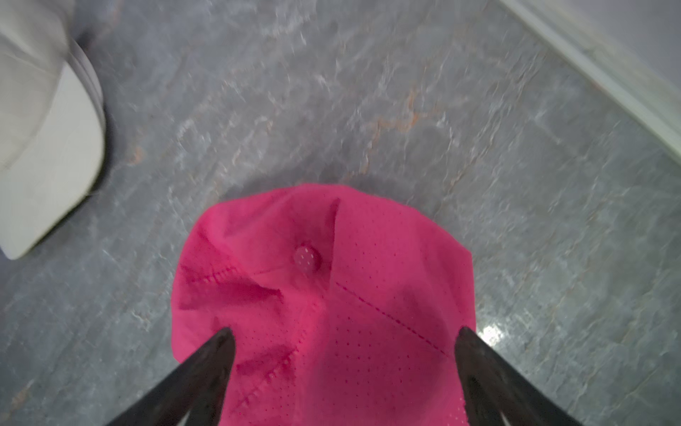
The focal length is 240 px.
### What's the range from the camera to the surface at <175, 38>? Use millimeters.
241 mm

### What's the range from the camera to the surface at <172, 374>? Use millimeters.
73 mm

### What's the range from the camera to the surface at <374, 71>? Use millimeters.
191 mm

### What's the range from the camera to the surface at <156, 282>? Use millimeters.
209 mm

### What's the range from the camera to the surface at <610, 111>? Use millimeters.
154 mm

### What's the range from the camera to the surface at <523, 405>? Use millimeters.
64 mm

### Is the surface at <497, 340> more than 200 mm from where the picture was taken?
No

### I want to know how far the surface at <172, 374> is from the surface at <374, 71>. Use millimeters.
205 mm

